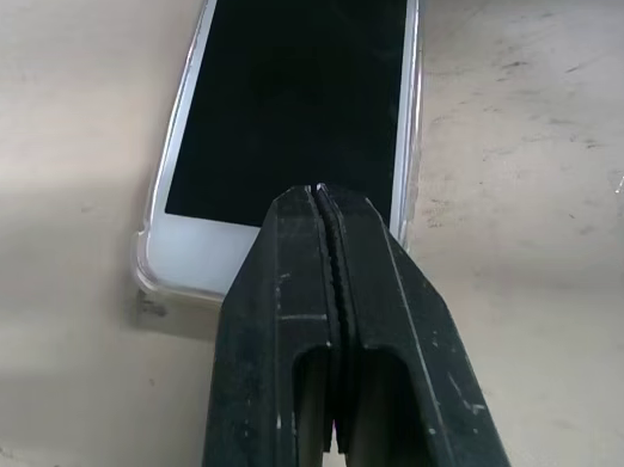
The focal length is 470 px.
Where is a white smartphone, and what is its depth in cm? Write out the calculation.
Location: (298, 93)
Endpoints: (182, 82), (416, 119)
Size in pixels = sqrt((416 - 182)^2 + (119 - 82)^2) = 237 px
Actual size ≈ 6.0 cm
Depth = focal length * actual size / size in pixels = 470 * 6.0 / 237 = 11.9 cm
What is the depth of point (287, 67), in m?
0.120
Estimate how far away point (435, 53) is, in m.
0.123
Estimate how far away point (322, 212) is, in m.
0.087
